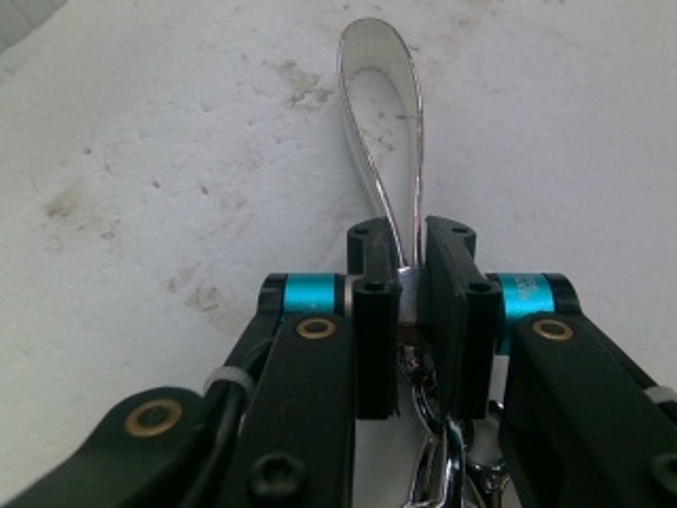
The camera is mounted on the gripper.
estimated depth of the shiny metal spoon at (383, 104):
0.135 m
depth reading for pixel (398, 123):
0.132 m
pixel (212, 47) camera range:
0.150 m
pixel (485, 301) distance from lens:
0.073 m
